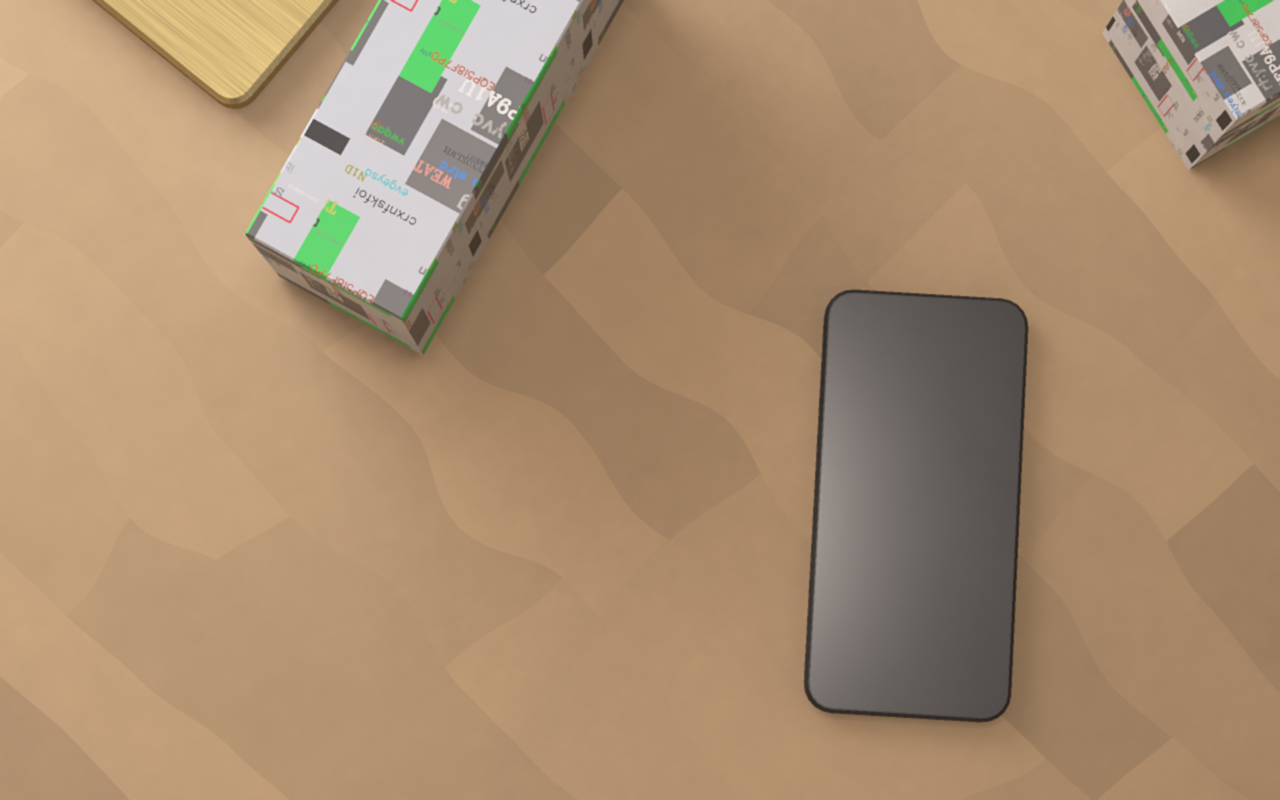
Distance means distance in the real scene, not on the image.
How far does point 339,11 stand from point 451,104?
0.123 m

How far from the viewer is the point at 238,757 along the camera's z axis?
1084 mm

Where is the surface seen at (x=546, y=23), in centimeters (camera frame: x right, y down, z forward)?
(-3.3, -13.3, 101.8)

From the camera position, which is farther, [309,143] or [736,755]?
[736,755]

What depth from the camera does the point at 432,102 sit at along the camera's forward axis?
101.5cm

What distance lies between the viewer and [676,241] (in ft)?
3.628

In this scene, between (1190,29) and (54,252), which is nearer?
(1190,29)

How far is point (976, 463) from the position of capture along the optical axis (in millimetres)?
1087

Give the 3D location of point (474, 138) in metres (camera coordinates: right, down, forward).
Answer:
(-0.058, -0.092, 1.014)

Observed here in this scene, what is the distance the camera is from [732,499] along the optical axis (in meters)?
1.094

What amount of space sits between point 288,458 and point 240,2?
0.176 meters

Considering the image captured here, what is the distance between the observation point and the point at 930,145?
1.110 meters

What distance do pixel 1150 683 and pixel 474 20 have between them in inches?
13.93

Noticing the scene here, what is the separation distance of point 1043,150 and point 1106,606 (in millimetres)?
176

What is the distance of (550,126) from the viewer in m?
1.104

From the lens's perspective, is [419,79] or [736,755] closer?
[419,79]

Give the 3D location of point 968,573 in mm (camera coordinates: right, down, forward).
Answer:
(123, 65, 1082)

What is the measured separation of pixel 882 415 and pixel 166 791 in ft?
0.998

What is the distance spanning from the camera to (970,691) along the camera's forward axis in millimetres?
1077

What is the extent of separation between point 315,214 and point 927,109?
0.250m

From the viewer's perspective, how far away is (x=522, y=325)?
3.617 ft
